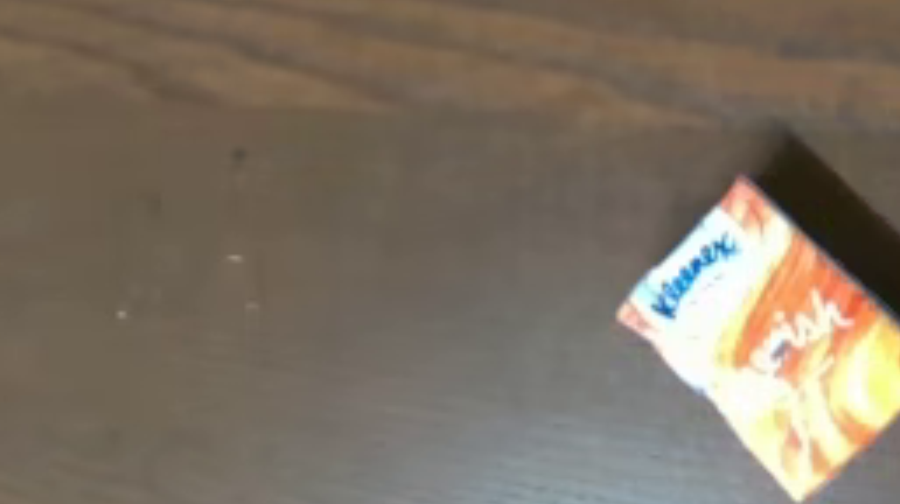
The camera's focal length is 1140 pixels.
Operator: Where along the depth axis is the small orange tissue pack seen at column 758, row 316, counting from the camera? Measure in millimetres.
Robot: I'd estimate 295 mm.
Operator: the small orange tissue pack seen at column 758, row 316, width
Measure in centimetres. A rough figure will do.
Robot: The small orange tissue pack seen at column 758, row 316: about 5 cm.
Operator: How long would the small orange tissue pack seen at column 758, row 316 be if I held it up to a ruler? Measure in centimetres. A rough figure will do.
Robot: It's 7 cm long.
